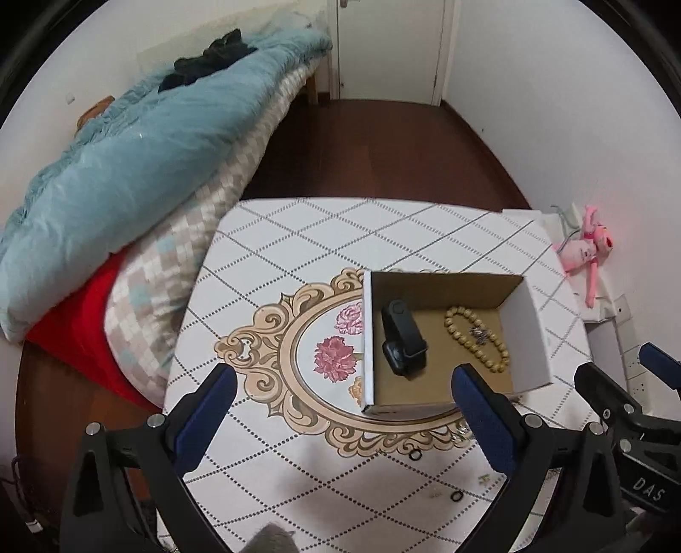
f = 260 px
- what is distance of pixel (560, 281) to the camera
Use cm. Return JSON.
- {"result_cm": 31}
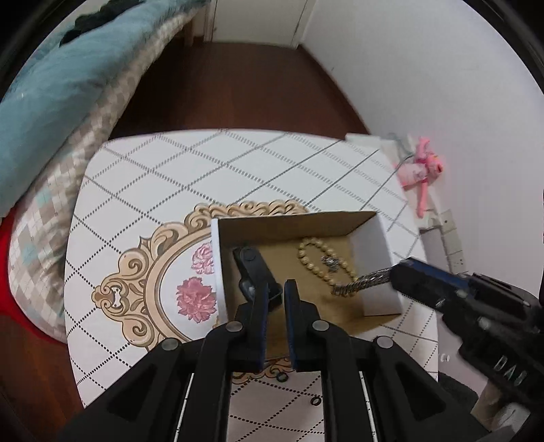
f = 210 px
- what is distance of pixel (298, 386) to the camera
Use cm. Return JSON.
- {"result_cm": 19}
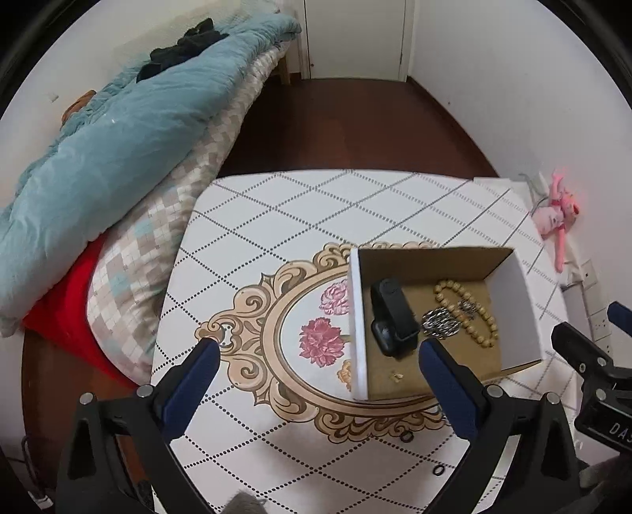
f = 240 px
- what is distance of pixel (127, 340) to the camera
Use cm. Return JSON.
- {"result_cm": 23}
